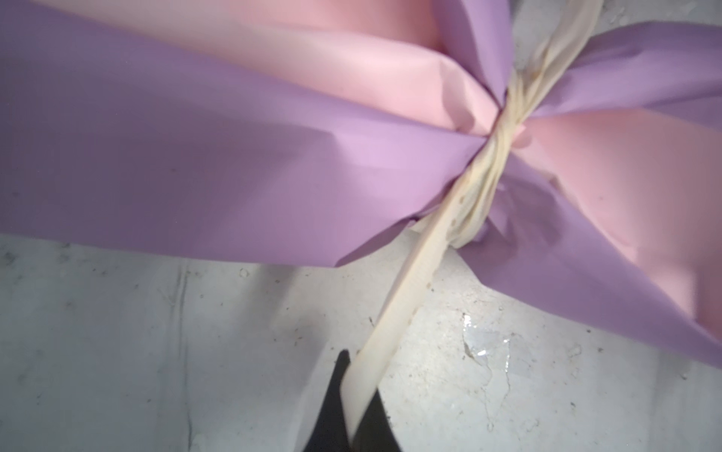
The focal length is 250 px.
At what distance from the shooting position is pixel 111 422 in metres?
0.119

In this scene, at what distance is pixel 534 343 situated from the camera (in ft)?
0.408

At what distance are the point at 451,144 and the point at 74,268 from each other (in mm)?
170

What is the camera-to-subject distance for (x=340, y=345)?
0.121 m

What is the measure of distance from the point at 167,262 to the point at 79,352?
56 millimetres

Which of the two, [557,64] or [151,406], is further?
[151,406]

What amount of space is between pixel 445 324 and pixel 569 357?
0.064 meters

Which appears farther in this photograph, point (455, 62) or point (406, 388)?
point (406, 388)

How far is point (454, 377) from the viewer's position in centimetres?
12.3

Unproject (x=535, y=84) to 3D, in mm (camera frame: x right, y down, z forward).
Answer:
(52, -37, 72)

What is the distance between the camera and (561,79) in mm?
74

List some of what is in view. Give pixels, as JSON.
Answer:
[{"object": "taut cream ribbon", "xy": [414, 290]}]

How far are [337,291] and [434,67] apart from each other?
0.305 feet

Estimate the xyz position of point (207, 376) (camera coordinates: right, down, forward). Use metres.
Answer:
(-0.069, 0.068, 0.120)

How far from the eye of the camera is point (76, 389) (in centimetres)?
11.9

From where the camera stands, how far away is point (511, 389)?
0.406 feet

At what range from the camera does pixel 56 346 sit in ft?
0.390
